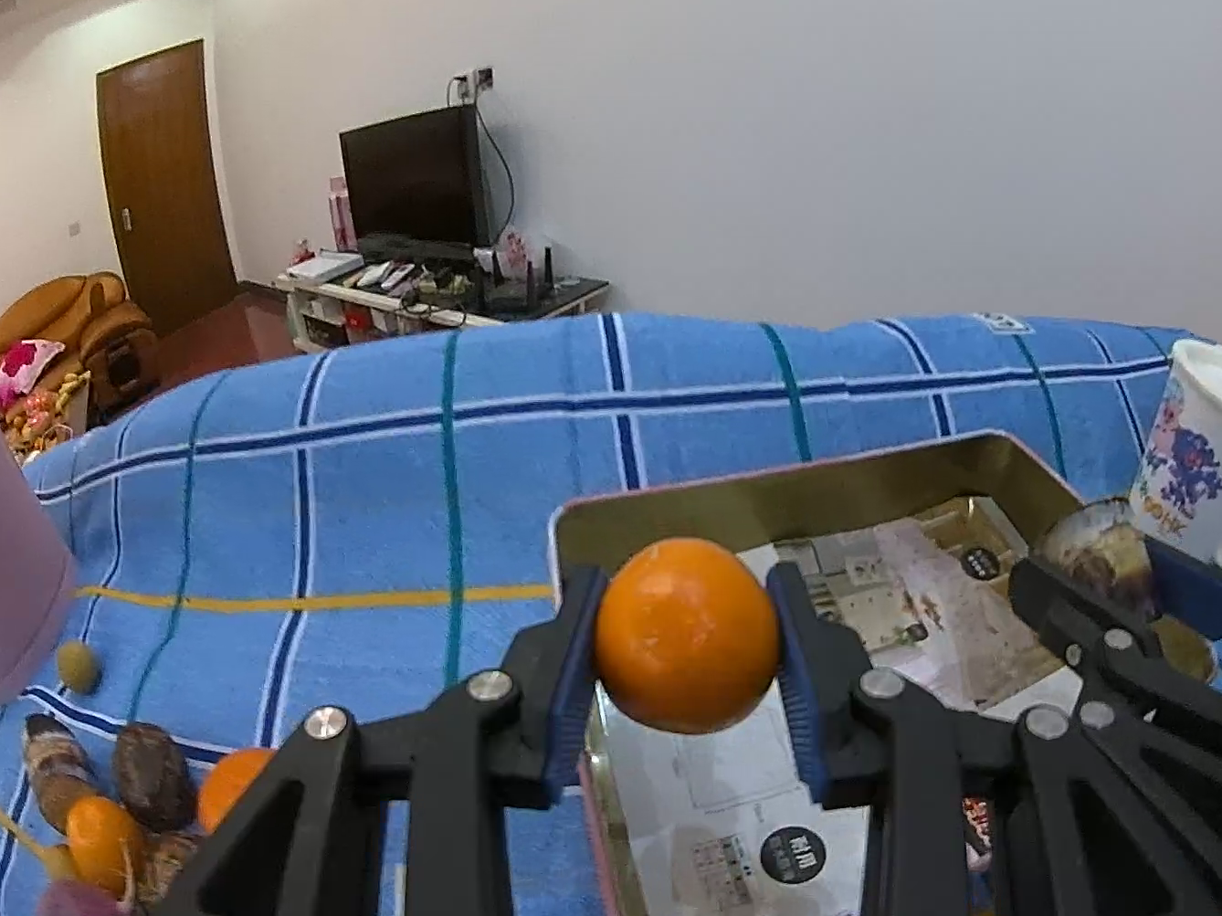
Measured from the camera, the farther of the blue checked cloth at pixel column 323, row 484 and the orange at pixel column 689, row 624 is the blue checked cloth.
